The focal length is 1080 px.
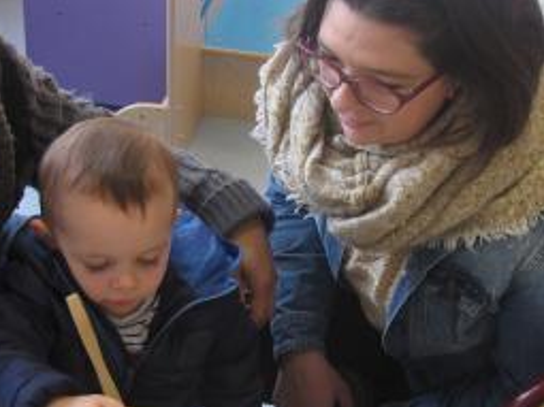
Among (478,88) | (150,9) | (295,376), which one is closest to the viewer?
(478,88)

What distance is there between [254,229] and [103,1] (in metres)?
1.63

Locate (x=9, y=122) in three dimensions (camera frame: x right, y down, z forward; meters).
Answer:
(-0.30, -0.09, 1.20)

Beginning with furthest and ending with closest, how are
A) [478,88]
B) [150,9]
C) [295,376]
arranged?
[150,9], [295,376], [478,88]

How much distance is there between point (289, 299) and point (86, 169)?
433mm

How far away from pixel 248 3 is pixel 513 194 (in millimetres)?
2120

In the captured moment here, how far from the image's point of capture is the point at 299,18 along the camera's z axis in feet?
3.91

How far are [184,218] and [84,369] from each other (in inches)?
9.5

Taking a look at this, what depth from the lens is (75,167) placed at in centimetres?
104

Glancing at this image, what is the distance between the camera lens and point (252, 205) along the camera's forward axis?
129 cm

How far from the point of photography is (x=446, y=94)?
111 centimetres

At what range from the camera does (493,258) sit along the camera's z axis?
1.16m

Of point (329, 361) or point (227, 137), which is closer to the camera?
point (329, 361)

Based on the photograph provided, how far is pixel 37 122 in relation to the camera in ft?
4.00

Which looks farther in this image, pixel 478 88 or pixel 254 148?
pixel 254 148

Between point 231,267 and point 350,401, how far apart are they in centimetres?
30

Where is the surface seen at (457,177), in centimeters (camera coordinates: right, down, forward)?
(20, -3, 115)

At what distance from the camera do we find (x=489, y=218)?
1.15 meters

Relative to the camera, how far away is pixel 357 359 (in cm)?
144

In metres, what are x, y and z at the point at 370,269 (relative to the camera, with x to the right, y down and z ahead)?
(0.12, 0.08, 1.30)

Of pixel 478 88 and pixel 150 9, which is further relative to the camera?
pixel 150 9

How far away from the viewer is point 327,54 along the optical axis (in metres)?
1.12

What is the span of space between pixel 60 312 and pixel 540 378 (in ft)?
1.75
